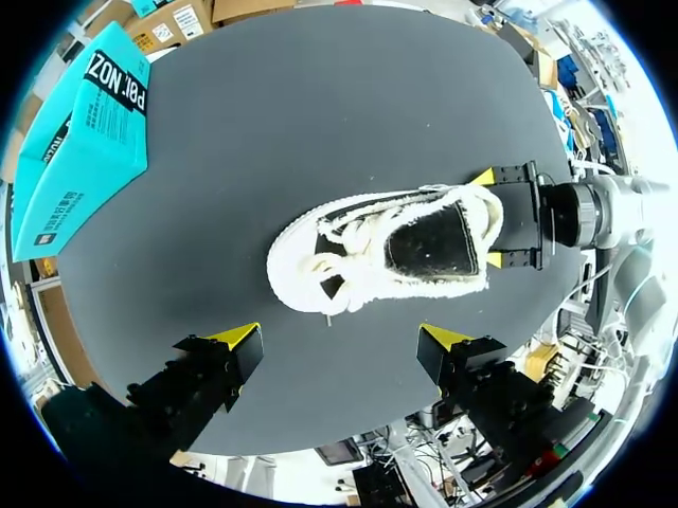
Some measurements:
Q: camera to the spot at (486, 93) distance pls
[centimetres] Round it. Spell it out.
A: Twenty-five centimetres
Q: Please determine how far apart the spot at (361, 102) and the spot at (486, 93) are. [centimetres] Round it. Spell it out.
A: Twenty-four centimetres
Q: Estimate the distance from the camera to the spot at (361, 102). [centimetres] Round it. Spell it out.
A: Twenty-three centimetres
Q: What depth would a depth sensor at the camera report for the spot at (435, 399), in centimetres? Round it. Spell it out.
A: Twenty-eight centimetres
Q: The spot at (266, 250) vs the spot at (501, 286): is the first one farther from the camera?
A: No
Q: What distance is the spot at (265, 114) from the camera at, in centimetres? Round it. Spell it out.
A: Twenty-one centimetres
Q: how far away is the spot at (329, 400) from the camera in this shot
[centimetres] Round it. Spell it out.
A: Twenty-five centimetres
